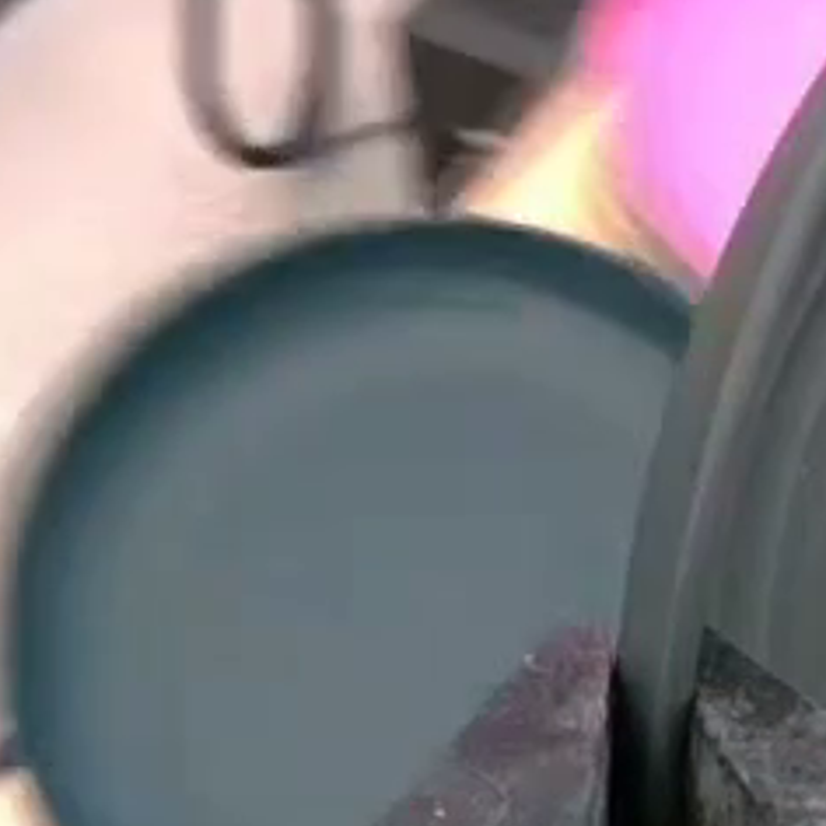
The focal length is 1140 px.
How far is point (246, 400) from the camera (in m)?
0.295
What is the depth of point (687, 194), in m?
0.300
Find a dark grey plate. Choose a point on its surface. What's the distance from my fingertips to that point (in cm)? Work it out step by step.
Where the fingertips would meet: pixel (636, 683), depth ≈ 11.0 cm
Dark grey plate: pixel (330, 512), depth ≈ 28.7 cm
Ahead = object depth - fingertip depth = 28.7 - 11.0 = 17.7 cm
Right of the fingertips ≈ -6.1 cm
Down from the fingertips ≈ -1.2 cm
Straight-line distance = √(ahead² + right² + down²) = √(17.7² + (-6.1)² + (-1.2)²) = 18.8 cm
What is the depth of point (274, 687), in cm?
27.3
